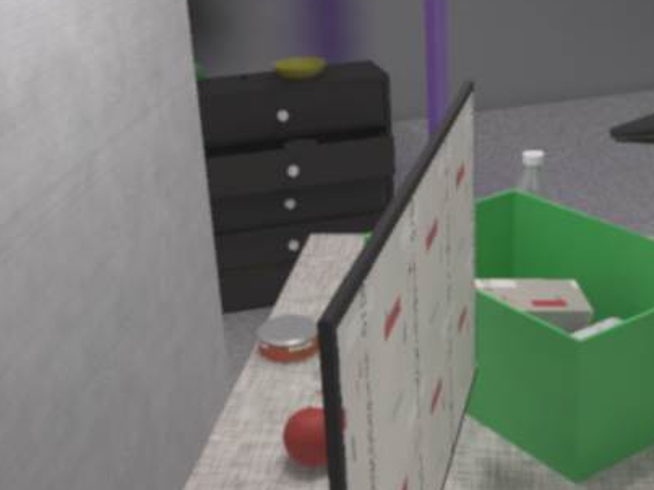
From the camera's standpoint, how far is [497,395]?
3.819 feet

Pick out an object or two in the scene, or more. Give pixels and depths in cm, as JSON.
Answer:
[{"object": "can", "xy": [288, 339], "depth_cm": 135.8}]

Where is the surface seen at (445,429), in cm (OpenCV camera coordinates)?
(10.6, 16.5, 91.7)

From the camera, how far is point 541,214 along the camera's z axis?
4.616ft

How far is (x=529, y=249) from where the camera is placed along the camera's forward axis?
56.92 inches

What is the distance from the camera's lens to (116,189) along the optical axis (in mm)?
1400

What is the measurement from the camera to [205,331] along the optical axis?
1806mm

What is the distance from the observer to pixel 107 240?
137.4cm

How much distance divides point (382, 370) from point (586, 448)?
507 millimetres

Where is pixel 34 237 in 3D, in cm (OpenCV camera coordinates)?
(-33.3, -0.8, 116.7)

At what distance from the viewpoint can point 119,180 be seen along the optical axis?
1.411m

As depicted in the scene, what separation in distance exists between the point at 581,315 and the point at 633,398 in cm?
18.4

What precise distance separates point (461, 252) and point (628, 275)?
42.0 centimetres

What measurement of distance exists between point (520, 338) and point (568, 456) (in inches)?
5.26

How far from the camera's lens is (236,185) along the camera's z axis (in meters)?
2.747
